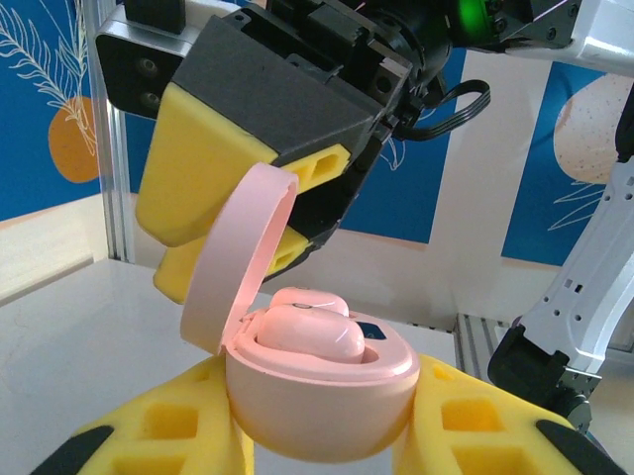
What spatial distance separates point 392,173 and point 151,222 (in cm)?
61.1

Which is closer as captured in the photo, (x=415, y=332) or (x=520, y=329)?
(x=520, y=329)

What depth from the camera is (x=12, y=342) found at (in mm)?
533

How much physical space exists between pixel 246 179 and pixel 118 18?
127mm

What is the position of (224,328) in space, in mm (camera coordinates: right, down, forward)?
(-18, 18, 75)

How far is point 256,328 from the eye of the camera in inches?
3.20

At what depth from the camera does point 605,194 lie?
35.9 centimetres

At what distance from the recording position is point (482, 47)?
0.205 meters

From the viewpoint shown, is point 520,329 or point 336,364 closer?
point 336,364

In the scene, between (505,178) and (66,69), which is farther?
(66,69)

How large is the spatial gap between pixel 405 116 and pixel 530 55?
0.122m

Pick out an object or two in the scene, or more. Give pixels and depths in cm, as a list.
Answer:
- pink case (317,406): 6.3 cm

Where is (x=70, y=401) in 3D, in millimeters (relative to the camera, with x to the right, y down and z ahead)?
(-287, 193, 448)

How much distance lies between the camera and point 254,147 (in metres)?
0.093

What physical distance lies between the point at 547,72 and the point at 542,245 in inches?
10.81

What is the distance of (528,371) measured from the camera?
368 mm

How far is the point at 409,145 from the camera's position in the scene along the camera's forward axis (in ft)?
2.159

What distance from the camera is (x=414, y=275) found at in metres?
0.726
